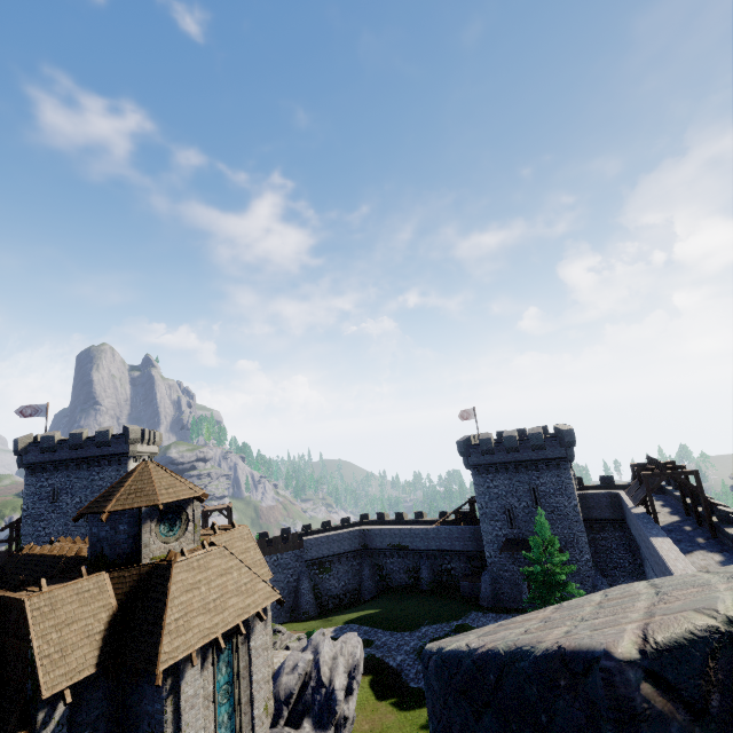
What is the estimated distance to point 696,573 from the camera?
1.73 metres

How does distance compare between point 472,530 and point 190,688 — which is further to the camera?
point 472,530

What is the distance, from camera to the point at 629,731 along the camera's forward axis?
0.79 metres

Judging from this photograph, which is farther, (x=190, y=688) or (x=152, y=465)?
(x=152, y=465)

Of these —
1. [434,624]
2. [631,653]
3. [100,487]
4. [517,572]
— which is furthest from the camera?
[100,487]

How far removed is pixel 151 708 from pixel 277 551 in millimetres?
33447

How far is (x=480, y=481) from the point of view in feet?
133

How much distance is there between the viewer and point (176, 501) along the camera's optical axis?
20.1 metres

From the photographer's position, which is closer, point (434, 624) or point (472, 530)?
point (434, 624)

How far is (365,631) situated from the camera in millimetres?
35375

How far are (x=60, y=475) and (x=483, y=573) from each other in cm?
4700

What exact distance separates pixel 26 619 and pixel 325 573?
38134 millimetres

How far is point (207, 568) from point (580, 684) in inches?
867

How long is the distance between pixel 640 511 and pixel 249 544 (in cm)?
2923

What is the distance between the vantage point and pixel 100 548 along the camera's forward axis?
18.7 m

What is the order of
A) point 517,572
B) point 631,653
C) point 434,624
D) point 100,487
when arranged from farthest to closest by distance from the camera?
point 100,487
point 517,572
point 434,624
point 631,653

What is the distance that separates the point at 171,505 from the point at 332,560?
33.6 metres

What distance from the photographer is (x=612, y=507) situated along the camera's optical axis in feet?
120

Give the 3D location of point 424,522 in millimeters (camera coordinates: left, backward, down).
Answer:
(-7905, -50094, 21368)

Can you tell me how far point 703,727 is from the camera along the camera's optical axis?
32.4 inches

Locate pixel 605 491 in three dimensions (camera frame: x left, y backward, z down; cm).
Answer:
(-2413, -3703, 1267)

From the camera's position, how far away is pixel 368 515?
179 feet

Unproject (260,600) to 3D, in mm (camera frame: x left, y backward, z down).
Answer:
(5610, -19406, 12402)
